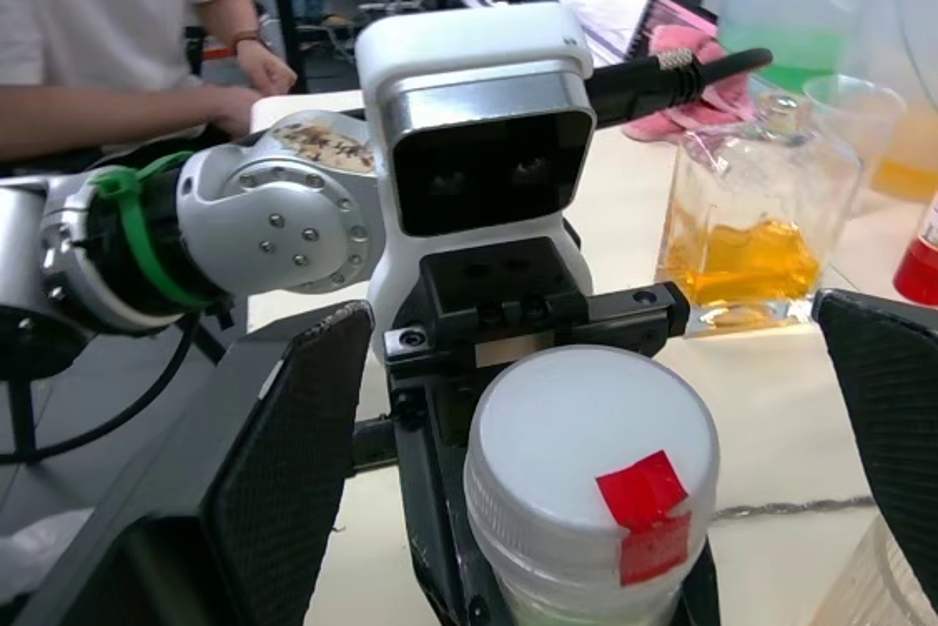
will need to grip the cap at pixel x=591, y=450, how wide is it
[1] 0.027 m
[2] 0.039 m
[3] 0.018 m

[2]

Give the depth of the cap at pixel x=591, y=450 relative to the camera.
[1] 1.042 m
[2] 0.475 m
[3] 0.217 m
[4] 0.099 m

[4]

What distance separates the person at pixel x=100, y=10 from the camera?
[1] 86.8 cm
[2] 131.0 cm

[1]

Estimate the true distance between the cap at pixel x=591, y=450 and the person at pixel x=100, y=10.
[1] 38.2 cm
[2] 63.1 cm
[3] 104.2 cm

[3]

